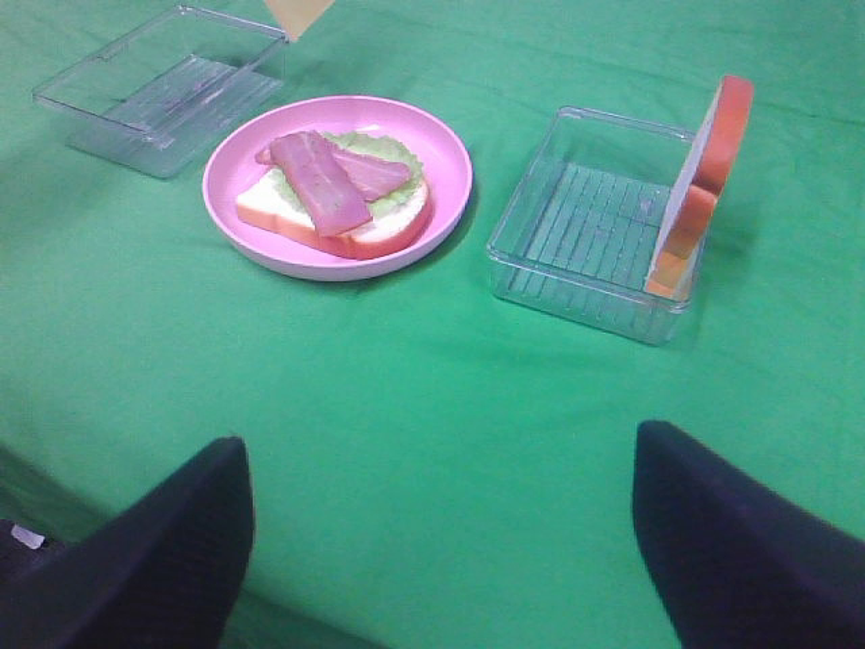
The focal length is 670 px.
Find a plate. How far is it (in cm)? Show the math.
Location: (233, 169)
Edges: (207, 207), (471, 169)
Apparent size = sqrt((471 - 207)^2 + (207 - 169)^2) = 267 px
Physical size: about 20.2 cm
Distance = focal length * physical size / apparent size = 670 * 20.2 / 267 = 50.7 cm
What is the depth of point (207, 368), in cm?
43.5
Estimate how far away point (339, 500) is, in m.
0.38
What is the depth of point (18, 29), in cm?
72.0
